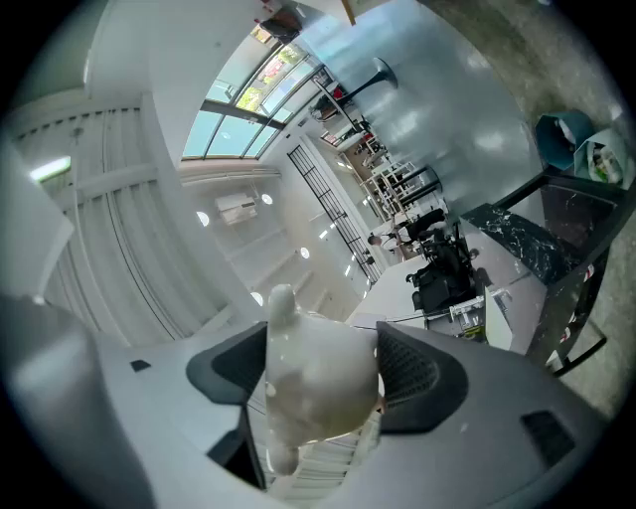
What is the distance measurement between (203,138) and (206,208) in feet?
7.529

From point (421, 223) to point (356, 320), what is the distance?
215.8 centimetres

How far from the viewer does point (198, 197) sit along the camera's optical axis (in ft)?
13.974

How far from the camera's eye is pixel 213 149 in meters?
3.899

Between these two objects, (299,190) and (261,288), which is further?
(299,190)

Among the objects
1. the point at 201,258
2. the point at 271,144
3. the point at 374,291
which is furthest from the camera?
the point at 271,144

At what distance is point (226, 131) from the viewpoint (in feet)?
11.804

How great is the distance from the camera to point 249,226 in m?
5.883

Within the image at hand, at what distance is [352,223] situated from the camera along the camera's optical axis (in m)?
6.820

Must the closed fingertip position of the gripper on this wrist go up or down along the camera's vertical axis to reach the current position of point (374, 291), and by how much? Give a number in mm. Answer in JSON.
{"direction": "down", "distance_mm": 1121}

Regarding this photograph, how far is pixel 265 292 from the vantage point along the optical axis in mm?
5606

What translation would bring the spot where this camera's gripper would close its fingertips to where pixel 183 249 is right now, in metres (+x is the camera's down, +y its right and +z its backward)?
(-0.081, -1.485, -1.216)

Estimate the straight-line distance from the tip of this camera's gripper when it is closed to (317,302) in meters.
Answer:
7.838

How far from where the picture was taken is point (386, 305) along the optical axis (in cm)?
311.3

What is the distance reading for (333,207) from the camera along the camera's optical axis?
6.957 metres

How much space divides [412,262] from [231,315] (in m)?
4.775

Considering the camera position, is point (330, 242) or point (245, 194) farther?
point (330, 242)

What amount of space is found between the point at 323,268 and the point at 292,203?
12.985 ft

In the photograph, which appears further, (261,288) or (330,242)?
(330,242)

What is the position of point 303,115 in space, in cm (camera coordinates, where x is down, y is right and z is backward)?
(-496.6, -54.6, -435.3)

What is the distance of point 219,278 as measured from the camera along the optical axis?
4.645 ft

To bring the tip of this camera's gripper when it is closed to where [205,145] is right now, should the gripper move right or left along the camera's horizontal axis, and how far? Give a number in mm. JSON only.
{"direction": "left", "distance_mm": 3596}

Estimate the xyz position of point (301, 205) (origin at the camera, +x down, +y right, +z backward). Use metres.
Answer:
(-2.405, -0.880, -7.553)

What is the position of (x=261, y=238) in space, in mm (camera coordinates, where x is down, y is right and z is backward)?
(-578, -2436, -6187)

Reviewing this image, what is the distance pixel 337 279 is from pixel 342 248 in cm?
188.7

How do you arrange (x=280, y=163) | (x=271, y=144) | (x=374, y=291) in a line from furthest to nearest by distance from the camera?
(x=280, y=163)
(x=271, y=144)
(x=374, y=291)

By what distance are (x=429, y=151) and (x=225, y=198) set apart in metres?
6.077
